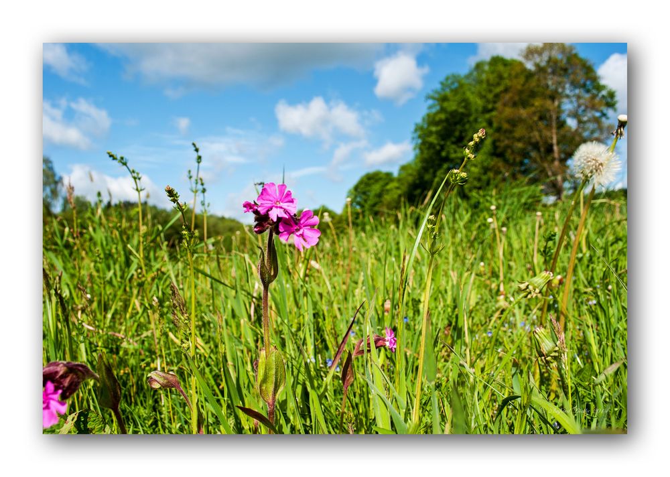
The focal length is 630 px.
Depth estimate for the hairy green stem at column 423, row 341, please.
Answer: 0.486 meters
